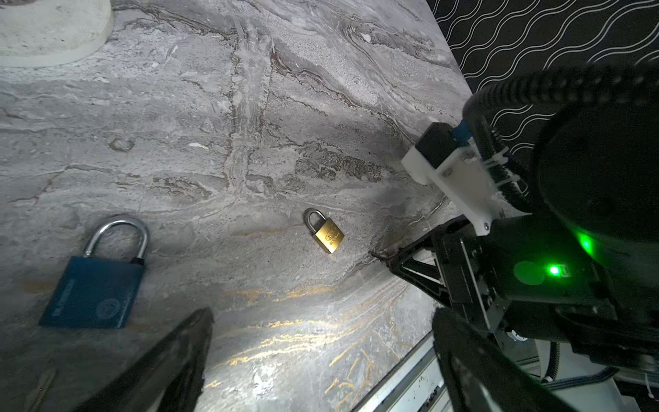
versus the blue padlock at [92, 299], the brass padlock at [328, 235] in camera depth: farther
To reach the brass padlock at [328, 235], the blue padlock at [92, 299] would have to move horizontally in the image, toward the right.
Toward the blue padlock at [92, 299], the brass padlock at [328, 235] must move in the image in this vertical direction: down.
